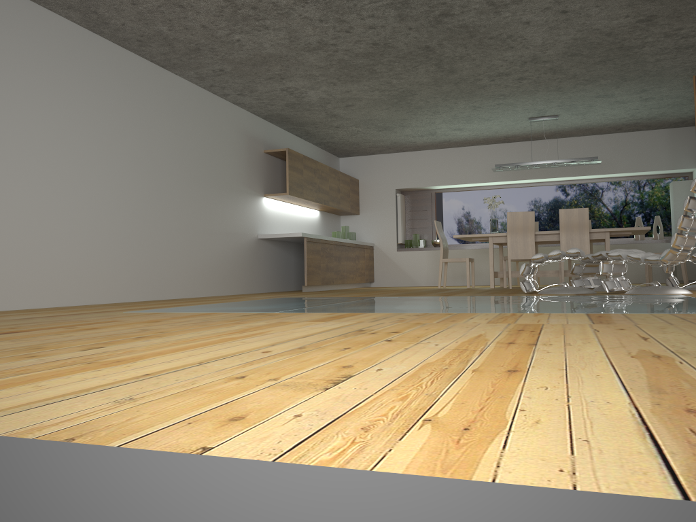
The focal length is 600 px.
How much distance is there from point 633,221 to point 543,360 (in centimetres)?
968

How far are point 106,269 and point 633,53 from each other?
5.65 metres

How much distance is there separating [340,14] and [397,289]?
15.4 feet

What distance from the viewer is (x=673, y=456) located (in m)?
0.67

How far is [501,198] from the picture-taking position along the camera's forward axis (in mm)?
10804

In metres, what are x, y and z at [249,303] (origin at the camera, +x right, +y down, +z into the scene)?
(-0.80, 0.49, 4.92)

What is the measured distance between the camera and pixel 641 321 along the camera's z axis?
2.45 metres

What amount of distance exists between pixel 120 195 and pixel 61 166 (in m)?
0.73

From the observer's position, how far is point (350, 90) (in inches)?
287

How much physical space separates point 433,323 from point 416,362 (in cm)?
113

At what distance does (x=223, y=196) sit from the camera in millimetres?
7438

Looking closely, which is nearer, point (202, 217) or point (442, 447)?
point (442, 447)

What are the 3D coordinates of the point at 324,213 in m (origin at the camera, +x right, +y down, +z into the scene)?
(-0.41, -0.53, 10.60)

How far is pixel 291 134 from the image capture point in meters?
9.40

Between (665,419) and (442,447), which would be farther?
(665,419)

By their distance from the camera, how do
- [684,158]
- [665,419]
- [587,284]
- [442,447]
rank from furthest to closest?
[684,158], [587,284], [665,419], [442,447]

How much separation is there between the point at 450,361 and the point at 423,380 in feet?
0.89

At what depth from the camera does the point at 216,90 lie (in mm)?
7196

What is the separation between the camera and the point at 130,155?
5.85m

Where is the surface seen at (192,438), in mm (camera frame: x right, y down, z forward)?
(-205, 256, 792)

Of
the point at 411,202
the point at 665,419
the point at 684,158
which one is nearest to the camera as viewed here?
the point at 665,419

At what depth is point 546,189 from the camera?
34.6 ft

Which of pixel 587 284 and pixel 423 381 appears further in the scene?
pixel 587 284
